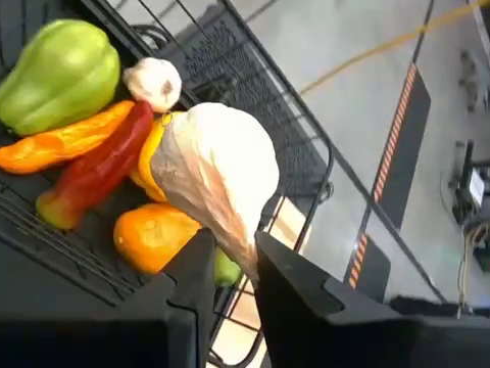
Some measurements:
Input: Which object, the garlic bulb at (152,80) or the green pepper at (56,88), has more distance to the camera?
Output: The garlic bulb
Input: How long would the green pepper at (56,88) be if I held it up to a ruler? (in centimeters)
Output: Approx. 10.0 centimetres
